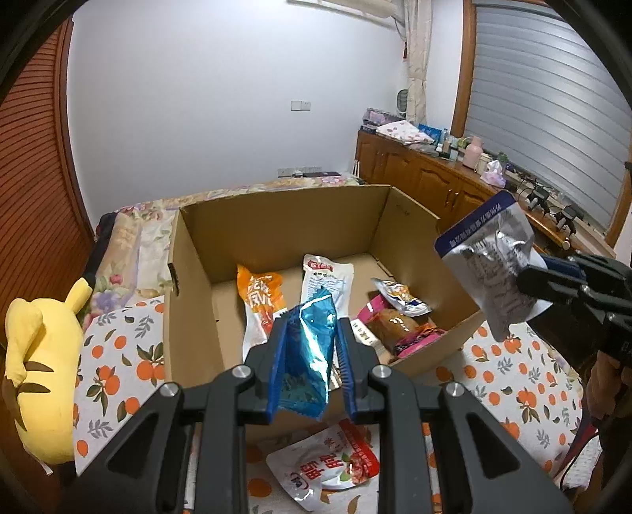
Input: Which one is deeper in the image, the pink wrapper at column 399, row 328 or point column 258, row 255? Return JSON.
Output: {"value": "point column 258, row 255"}
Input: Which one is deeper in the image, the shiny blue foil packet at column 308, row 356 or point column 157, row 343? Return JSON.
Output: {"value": "point column 157, row 343"}
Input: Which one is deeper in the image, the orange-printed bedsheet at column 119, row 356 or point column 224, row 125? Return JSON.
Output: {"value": "point column 224, row 125"}
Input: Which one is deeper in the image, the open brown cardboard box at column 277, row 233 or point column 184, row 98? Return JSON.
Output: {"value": "point column 184, row 98"}
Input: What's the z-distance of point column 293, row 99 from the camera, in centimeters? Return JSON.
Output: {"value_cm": 163.7}
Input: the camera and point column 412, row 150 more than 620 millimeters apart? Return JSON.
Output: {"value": true}
